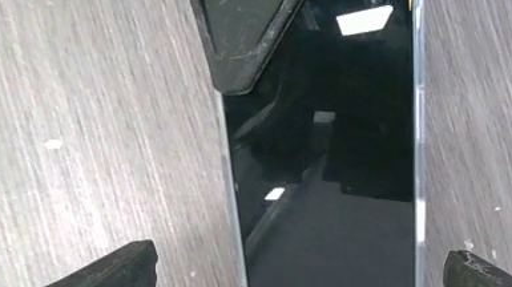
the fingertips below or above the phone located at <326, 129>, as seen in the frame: below
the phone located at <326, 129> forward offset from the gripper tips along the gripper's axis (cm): 6.0
